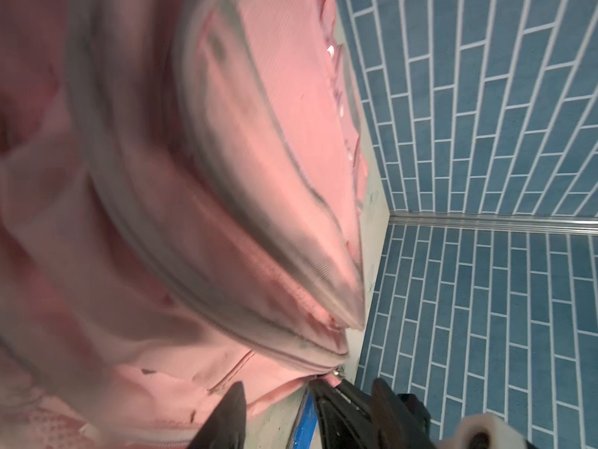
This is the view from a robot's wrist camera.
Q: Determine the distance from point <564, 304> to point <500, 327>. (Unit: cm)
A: Around 15.5 centimeters
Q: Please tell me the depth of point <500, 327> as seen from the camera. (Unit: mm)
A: Around 620 millimeters
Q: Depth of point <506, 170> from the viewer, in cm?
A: Around 60.7 centimeters
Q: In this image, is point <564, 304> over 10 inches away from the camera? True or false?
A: True
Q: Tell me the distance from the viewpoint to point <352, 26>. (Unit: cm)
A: Around 47.8 centimeters
